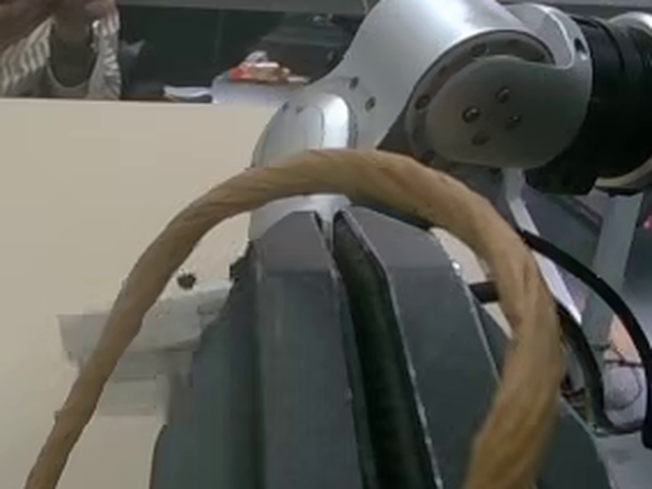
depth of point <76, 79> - 92.9 centimetres
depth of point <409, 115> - 30.6 centimetres
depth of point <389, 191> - 8.5 centimetres
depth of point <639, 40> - 34.7 centimetres
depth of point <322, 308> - 7.2 centimetres
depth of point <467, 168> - 35.7 centimetres
